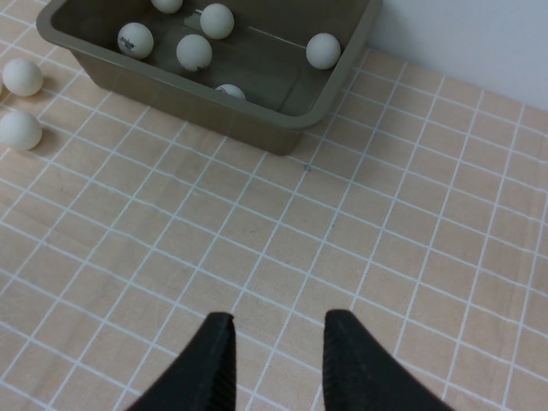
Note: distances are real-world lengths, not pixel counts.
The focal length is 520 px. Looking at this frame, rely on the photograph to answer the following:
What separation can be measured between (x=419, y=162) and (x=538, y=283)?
0.166 m

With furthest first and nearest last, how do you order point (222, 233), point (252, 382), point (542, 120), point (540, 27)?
point (542, 120), point (540, 27), point (222, 233), point (252, 382)

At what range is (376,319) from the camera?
18.49 inches

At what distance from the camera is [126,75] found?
0.529m

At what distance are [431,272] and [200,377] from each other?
44.5 centimetres

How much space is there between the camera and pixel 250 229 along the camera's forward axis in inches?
20.11

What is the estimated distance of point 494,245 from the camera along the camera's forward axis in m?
0.517

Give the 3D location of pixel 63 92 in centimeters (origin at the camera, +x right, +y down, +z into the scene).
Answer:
(-24.1, -12.9, 59.2)

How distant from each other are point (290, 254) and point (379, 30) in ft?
1.024

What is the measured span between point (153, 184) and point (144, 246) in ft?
0.233

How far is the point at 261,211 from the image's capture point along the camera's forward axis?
0.522m

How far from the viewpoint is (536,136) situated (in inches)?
23.34

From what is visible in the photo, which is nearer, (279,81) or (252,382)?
(252,382)

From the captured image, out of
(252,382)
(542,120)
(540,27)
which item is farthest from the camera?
(542,120)

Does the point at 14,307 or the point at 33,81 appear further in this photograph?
the point at 33,81

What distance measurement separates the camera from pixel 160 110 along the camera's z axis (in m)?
0.583

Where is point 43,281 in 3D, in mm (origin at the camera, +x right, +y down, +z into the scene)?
(-212, 70, 473)

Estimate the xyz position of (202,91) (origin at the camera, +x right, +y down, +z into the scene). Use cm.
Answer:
(-6.5, -10.5, 47.7)

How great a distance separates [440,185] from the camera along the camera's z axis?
550 mm

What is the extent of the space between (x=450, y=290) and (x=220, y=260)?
218 mm

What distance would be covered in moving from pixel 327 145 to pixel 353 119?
0.163 feet

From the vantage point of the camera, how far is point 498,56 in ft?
1.936
